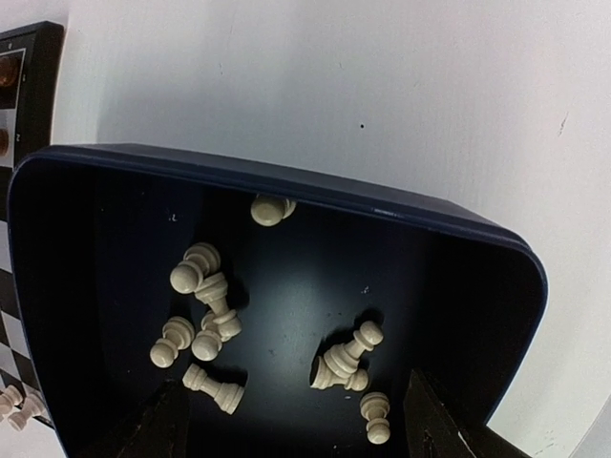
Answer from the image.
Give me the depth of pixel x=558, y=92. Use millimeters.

114 millimetres

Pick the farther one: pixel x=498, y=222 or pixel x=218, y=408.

pixel x=218, y=408

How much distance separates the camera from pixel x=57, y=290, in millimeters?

120 millimetres

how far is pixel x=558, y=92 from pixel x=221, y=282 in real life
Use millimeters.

183 millimetres

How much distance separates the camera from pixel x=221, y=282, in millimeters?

135 millimetres

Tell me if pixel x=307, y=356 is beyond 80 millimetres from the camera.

yes

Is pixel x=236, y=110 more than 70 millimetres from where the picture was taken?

yes

